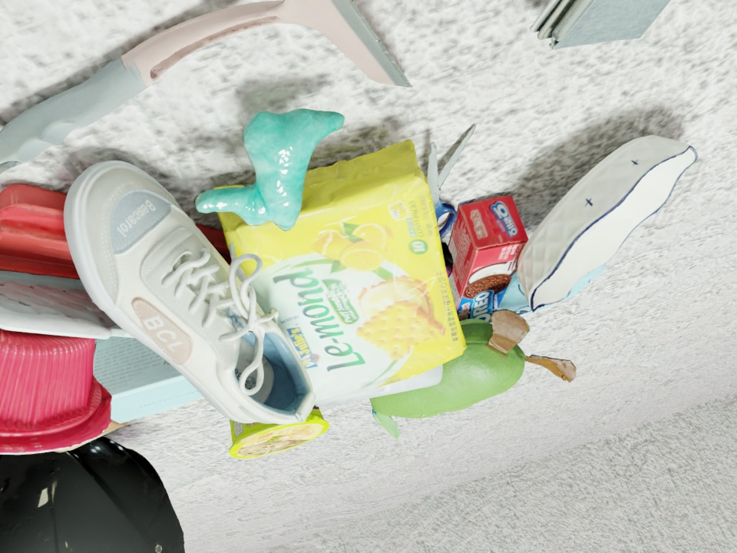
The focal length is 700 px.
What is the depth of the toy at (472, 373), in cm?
80.2
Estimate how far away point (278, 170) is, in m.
0.450
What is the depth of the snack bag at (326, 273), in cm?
59.3
